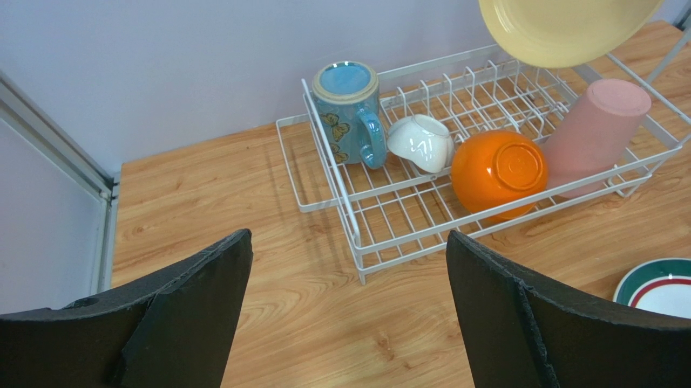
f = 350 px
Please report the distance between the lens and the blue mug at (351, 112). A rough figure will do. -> I'd say 43 centimeters.
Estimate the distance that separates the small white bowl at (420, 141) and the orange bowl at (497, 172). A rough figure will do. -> It comes to 10 centimeters.
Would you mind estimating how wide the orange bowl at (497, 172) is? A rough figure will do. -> I'd estimate 10 centimeters.
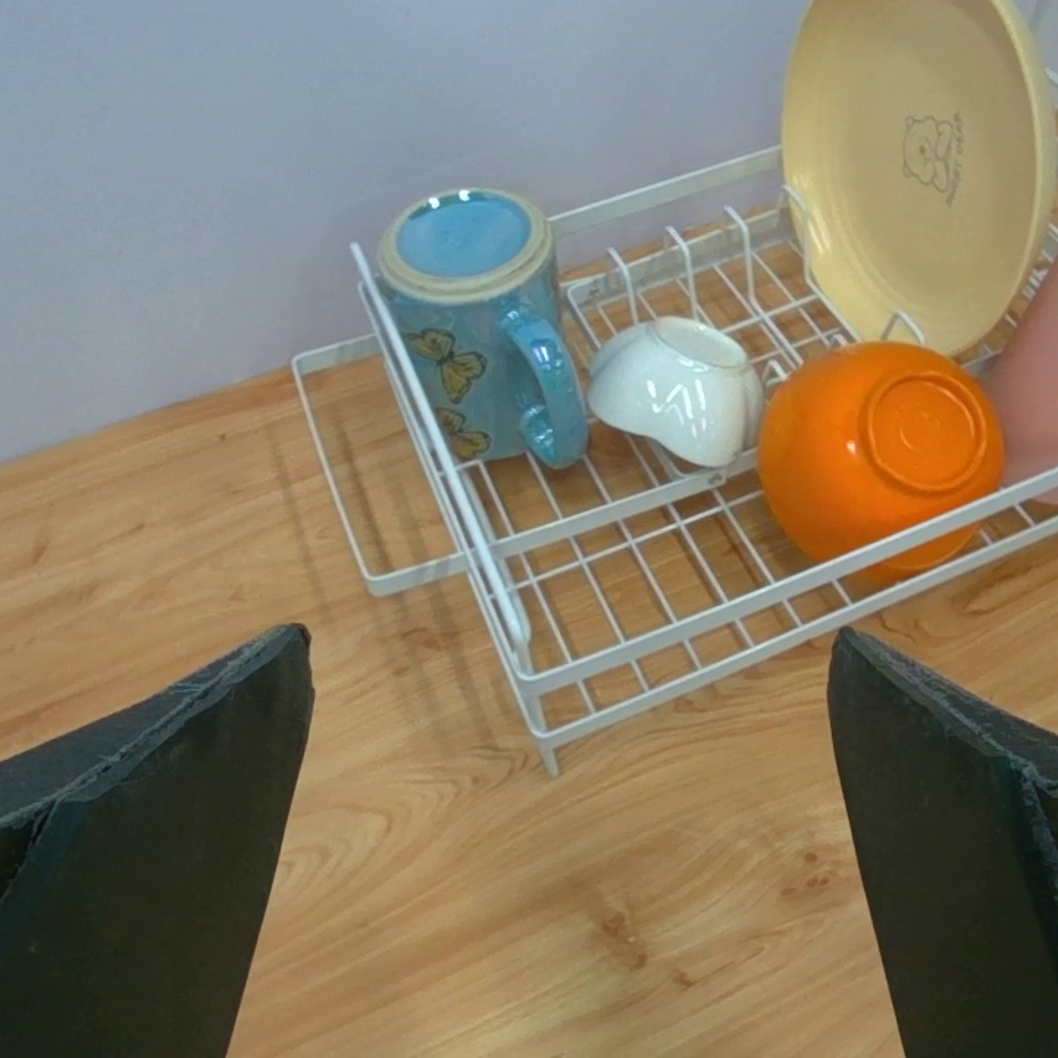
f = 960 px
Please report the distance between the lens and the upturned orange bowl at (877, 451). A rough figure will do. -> I'd say 41 centimeters.
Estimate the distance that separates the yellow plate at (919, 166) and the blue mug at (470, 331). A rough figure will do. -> It comes to 25 centimeters.
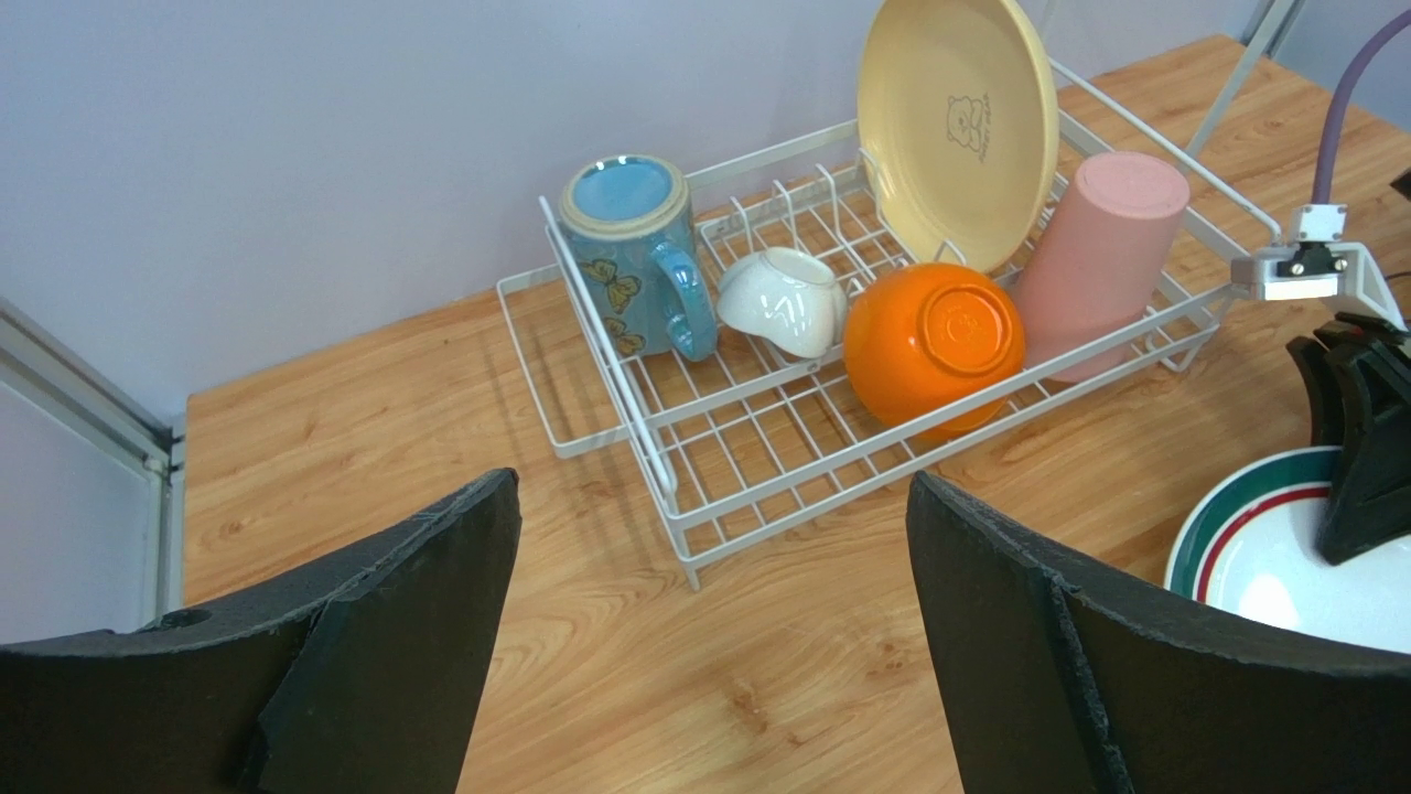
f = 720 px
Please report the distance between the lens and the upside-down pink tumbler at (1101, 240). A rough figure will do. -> I'd say 40 centimeters.
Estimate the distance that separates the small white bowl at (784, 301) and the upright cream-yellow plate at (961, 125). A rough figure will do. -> It comes to 18 centimeters.
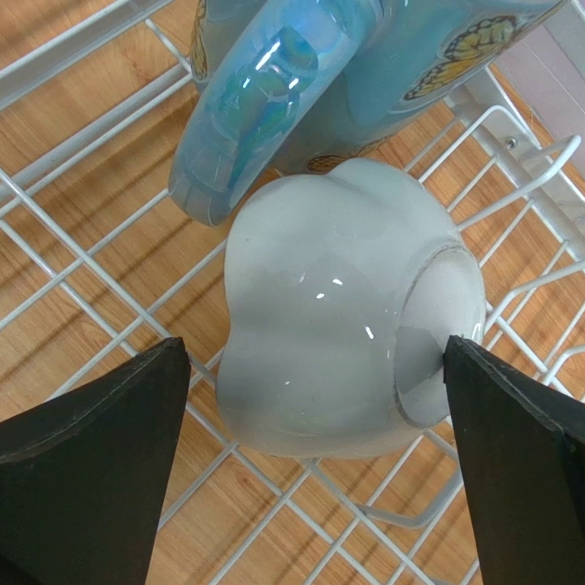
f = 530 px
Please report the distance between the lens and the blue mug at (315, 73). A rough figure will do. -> I'd say 10 centimeters.
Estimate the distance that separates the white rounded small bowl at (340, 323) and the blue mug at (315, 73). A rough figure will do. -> It comes to 6 centimeters.
